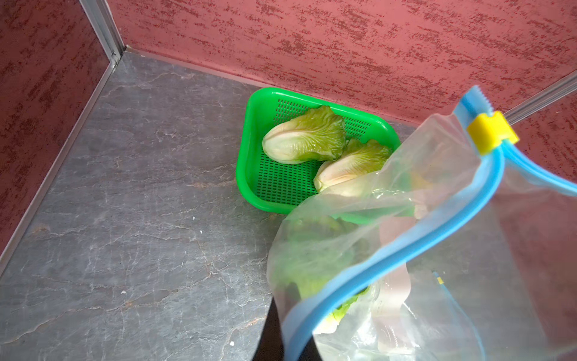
Is the distance from the camera to the basket cabbage @ (x=304, y=137) greater than the distance to the point at (x=507, y=84)? Write 1 for yes and 0 for no.
0

Relative to the camera, is the point at (x=470, y=19) farther off than the point at (x=113, y=293)? Write 1 for yes and 0 for no.
1

how far away is the point at (x=311, y=152) from the camera in this shot
I need it in metres. Number only.
0.430

What's the depth to the point at (x=141, y=178)? I need it in metres. Number only.
0.394

what is distance between the basket cabbage @ (x=304, y=137) and the point at (x=50, y=194)
I need it in metres. Number only.
0.460

What is the distance between the camera and the point at (x=50, y=194)? I need it in metres. Number only.
0.345

Camera distance of the point at (x=70, y=249)? I need it in metres. Number only.
0.324

